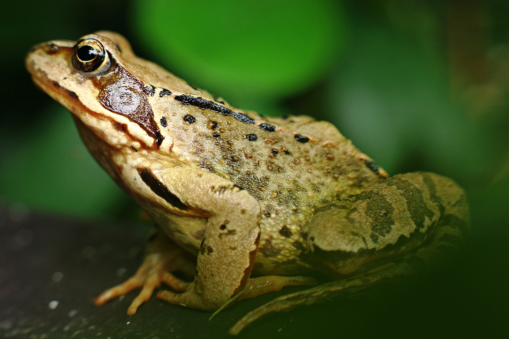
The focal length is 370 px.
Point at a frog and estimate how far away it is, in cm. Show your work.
Location: (242, 186)
Edge pixels: (28, 70), (425, 269)
Apparent span = √((425 − 28)² + (269 − 70)²) = 444 px
Real span ≈ 6.9 cm
Depth = focal length × real span / apparent span = 370 × 6.9 / 444 = 5.8 cm
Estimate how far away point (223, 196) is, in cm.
5.3
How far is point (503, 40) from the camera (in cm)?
8.2
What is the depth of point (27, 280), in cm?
7.3
